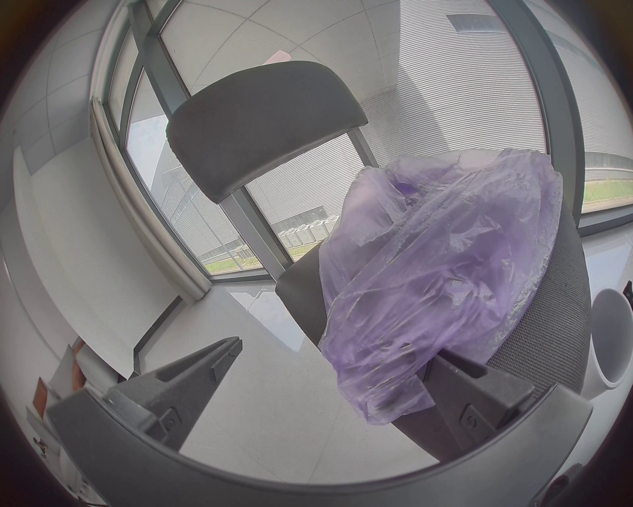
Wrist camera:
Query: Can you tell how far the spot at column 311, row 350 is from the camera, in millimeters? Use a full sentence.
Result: The spot at column 311, row 350 lies at roughly 625 mm from the camera.
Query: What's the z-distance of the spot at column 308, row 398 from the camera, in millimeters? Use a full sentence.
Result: The distance from the camera to the spot at column 308, row 398 is 460 mm.
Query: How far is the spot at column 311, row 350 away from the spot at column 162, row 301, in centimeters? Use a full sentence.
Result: The estimated distance from the spot at column 162, row 301 to the spot at column 311, row 350 is 231.2 cm.
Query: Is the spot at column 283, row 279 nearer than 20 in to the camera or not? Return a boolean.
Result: True
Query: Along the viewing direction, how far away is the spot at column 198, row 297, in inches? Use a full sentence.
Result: The estimated depth of the spot at column 198, row 297 from the camera is 63.6 in.
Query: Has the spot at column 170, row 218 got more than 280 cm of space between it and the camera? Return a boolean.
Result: False
